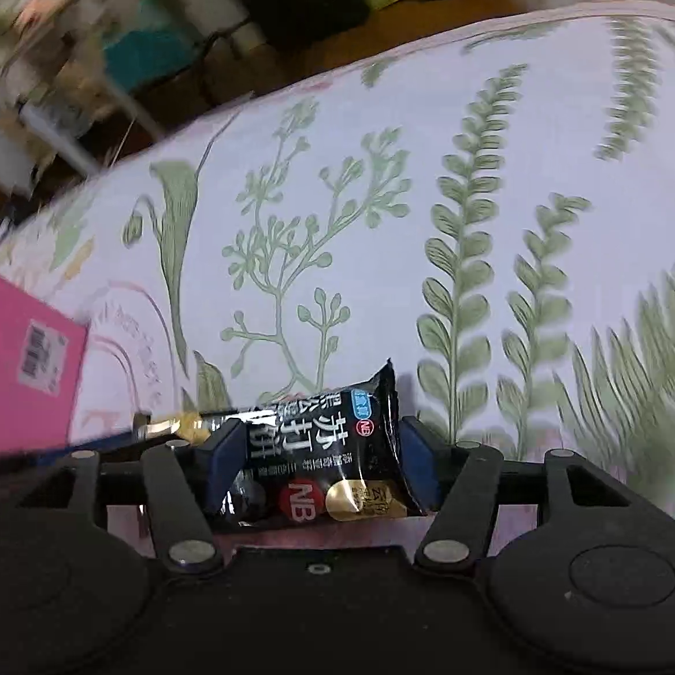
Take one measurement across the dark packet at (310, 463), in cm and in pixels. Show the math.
Real size ~ 4.3 cm
Opposite edges: (298, 398), (322, 521)
Size in pixels = sqrt((322 - 298)**2 + (521 - 398)**2) = 125 px
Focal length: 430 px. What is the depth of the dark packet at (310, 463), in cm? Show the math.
Depth = focal length * real size / size in pixels = 430 * 4.3 / 125 = 14.8 cm
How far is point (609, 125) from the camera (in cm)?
18.5
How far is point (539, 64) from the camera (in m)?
0.228
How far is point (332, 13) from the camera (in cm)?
115.4
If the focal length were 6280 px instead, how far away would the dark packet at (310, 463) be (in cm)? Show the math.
Depth = focal length * real size / size in pixels = 6280 * 4.3 / 125 = 216.0 cm
